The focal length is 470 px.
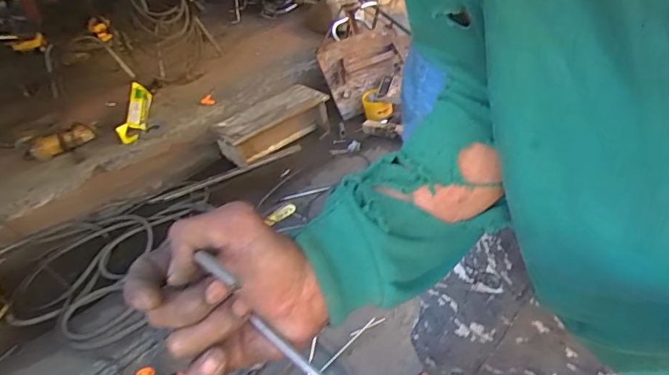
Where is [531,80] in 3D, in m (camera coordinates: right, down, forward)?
(0.100, -0.054, 0.224)

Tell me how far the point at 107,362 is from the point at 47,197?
638 millimetres

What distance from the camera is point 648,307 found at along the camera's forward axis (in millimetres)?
273

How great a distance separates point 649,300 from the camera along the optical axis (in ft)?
0.874

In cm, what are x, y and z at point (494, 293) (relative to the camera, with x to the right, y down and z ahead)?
(17.9, 11.7, 51.1)

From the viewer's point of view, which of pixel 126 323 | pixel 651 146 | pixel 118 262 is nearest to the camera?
pixel 651 146

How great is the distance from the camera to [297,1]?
2496 millimetres

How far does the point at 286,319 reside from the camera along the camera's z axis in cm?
28.1

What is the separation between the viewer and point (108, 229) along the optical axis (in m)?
1.596

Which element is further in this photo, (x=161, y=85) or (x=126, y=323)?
(x=161, y=85)

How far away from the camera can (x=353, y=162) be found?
1.613 metres

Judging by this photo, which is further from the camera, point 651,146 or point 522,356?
point 522,356

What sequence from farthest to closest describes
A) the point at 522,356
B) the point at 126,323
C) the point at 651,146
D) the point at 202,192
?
the point at 202,192
the point at 126,323
the point at 522,356
the point at 651,146

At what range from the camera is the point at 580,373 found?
0.494 meters

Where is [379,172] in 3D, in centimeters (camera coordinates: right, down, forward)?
(3.1, -1.0, 30.6)

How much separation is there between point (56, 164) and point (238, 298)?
62.15 inches

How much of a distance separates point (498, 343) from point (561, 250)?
27.8cm

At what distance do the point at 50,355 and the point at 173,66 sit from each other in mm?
1208

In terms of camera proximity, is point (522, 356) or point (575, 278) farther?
point (522, 356)

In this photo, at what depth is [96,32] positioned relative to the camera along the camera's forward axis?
223.8 cm

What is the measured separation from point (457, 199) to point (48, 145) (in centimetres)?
168.2

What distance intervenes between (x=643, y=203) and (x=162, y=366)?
1.059 metres

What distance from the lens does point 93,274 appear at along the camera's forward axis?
4.663 feet
